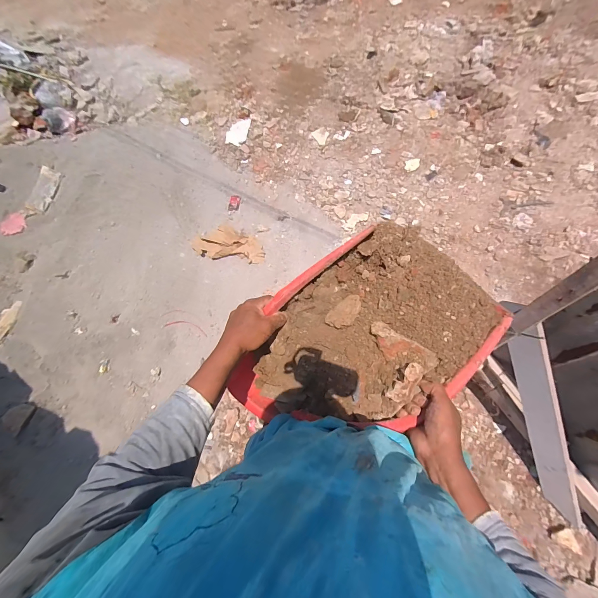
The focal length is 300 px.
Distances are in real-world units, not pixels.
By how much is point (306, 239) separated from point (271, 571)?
1.52m

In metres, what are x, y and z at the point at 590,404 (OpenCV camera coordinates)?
(0.805, 0.291, 0.825)

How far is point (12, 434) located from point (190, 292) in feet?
2.94

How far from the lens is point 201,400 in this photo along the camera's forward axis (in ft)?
1.29

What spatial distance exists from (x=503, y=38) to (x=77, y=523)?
8.597 feet

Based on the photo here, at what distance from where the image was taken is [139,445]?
1.118ft

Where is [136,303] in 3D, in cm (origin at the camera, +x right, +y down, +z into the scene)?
(-83.8, 2.5, 153.9)

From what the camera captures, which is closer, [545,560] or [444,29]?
[545,560]

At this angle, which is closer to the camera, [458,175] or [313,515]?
[313,515]

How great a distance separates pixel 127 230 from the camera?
1690mm

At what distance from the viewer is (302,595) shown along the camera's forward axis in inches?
5.96

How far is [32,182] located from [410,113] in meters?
2.24

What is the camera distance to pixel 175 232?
5.543 feet

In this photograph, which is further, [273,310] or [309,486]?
[273,310]

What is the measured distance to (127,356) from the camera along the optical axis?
1.45 m

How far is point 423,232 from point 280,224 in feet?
2.45

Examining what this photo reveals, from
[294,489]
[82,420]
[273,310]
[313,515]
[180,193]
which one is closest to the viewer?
[313,515]

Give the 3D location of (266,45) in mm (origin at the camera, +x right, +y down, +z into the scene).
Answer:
(-223, -1727, 2035)

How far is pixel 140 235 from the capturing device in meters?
1.68

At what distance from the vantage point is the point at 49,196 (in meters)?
1.76

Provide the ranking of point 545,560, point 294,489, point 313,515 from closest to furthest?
point 313,515 < point 294,489 < point 545,560

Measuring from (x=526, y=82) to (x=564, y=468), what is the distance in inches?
74.03

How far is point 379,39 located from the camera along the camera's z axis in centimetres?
190.5
